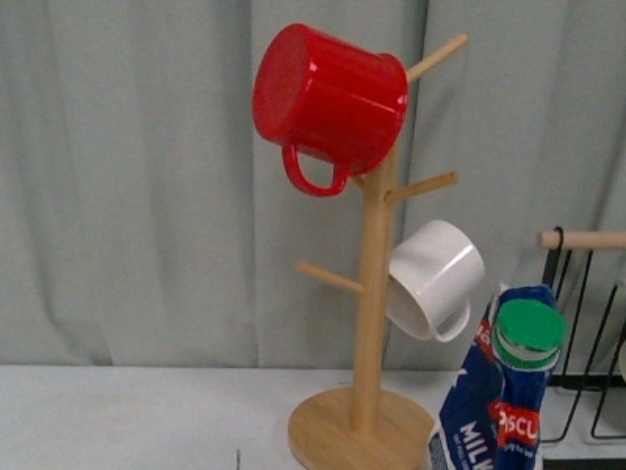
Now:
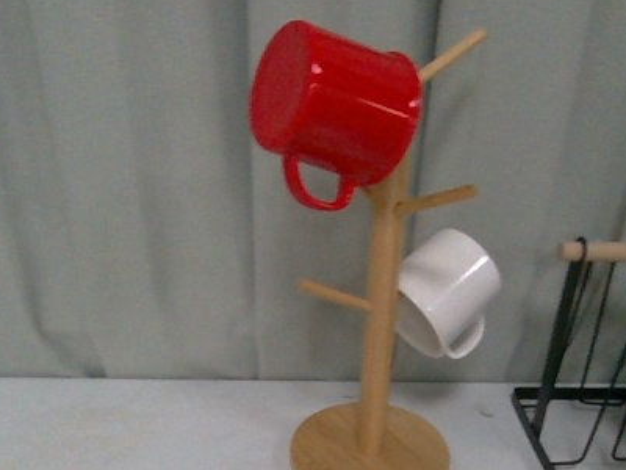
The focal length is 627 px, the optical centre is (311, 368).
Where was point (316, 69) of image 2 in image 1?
[313, 67]
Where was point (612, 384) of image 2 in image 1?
[589, 369]
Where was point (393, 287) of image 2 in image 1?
[384, 271]
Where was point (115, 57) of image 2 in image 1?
[127, 59]
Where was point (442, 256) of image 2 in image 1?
[430, 244]
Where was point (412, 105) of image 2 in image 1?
[400, 102]
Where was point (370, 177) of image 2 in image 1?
[362, 167]
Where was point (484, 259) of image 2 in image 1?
[469, 247]
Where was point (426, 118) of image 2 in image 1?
[415, 114]
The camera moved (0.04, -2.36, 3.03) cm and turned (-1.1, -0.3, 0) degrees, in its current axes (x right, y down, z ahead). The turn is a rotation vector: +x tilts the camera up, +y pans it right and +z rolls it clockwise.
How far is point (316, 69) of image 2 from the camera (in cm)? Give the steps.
Match in image 1: (313, 67)
Lens distortion: small
With the camera's turn undone = (313, 67) rotated by (1.1, 0.3, 0) degrees = (316, 52)
Shift in y = 52 - 69 = -17 px
Pixels from centre = 52 - 368 = -316 px
Depth = (focal length × move down - pixels from centre × move ahead) / shift = (627 × (-2.36) - (-316) × 3.03) / (-17) = (-1479.72 - (-957.48)) / (-17) = -522.24 / (-17) = 30.7 cm
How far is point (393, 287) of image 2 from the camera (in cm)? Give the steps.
Match in image 1: (384, 271)
Lens distortion: small
With the camera's turn undone = (384, 271) rotated by (1.1, 0.3, 0) degrees = (388, 259)
Shift in y = 259 - 287 = -28 px
Pixels from centre = 259 - 368 = -109 px
Depth = (focal length × move down - pixels from centre × move ahead) / shift = (627 × (-2.36) - (-109) × 3.03) / (-28) = (-1479.72 - (-330.27)) / (-28) = -1149.45 / (-28) = 41.1 cm
